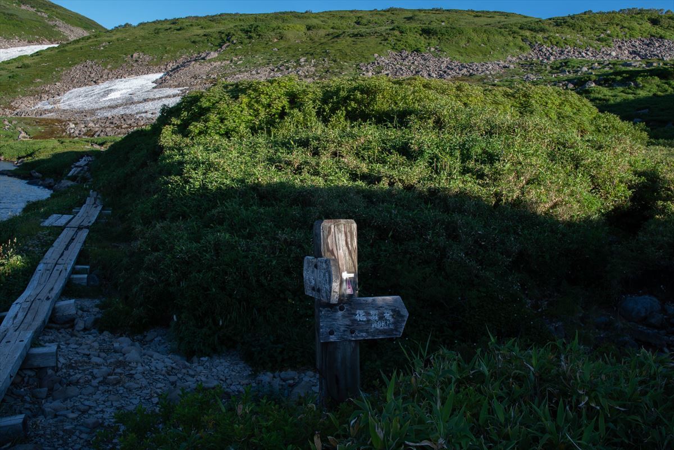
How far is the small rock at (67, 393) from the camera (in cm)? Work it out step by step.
Opposite edges: (52, 395), (79, 391)
Physical size ≈ 24.6 cm
Apparent size = sqrt((79 - 52)^2 + (395 - 391)^2) = 27 px
Focal length ≈ 540 px
Depth = focal length * physical size / apparent size = 540 * 24.6 / 27 = 492.0 cm
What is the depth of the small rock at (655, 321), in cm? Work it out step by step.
Opposite edges: (643, 322), (664, 322)
Physical size ≈ 24.4 cm
Apparent size = 664 - 643 = 21 px
Depth = focal length * physical size / apparent size = 540 * 24.4 / 21 = 627.4 cm
